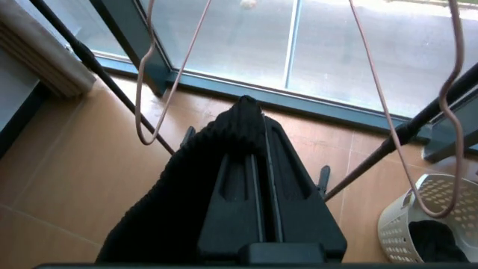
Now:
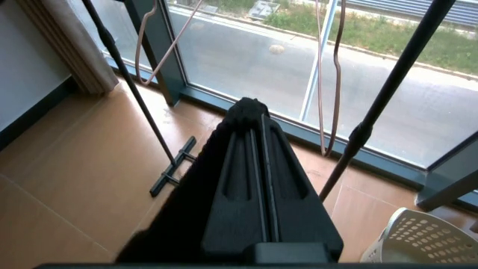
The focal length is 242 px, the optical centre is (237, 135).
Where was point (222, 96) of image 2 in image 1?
[210, 76]
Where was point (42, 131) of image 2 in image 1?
[26, 148]
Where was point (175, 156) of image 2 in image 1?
[176, 151]
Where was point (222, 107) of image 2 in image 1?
[214, 90]
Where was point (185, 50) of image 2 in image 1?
[162, 31]
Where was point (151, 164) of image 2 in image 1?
[154, 163]
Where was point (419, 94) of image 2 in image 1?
[427, 50]
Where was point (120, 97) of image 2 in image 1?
[102, 95]
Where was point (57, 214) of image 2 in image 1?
[70, 232]
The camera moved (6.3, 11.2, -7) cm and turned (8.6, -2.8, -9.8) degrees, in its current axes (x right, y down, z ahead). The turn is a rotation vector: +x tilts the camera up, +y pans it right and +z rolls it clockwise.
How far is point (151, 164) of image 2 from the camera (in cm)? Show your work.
In image 1: (154, 163)
Lens distortion: small
Without the rotation = (154, 163) rotated by (-8.6, 2.8, 9.8) degrees = (158, 186)
Disparity in y = 186 - 164 = 22 px
Pixels from centre = 186 - 135 = 51 px
Depth = (focal length · move down - pixels from centre · move ahead) / disparity = (242 · 11.2 - 51 · (-7)) / 22 = (2710.4 - (-357)) / 22 = 3067.4 / 22 = 139.4 cm
